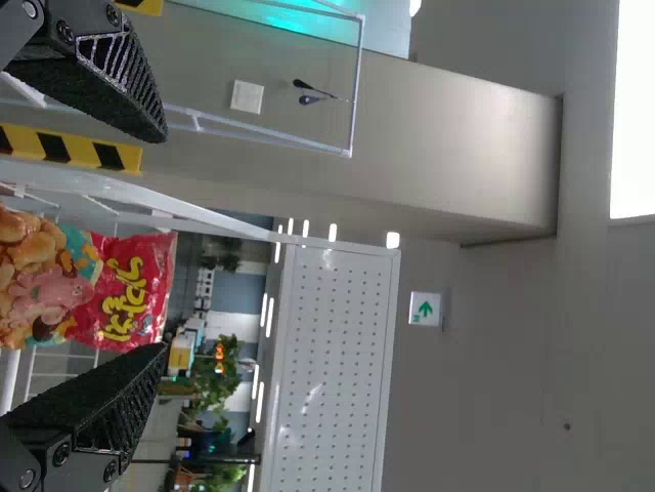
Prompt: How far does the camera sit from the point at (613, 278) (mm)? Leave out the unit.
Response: 1660

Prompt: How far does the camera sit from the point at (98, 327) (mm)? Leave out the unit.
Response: 488

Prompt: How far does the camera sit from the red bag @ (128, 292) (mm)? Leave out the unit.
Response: 493

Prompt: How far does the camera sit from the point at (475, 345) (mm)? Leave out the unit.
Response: 2406

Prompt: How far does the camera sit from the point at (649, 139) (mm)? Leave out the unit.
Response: 1599

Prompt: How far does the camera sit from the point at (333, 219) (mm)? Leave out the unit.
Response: 2221

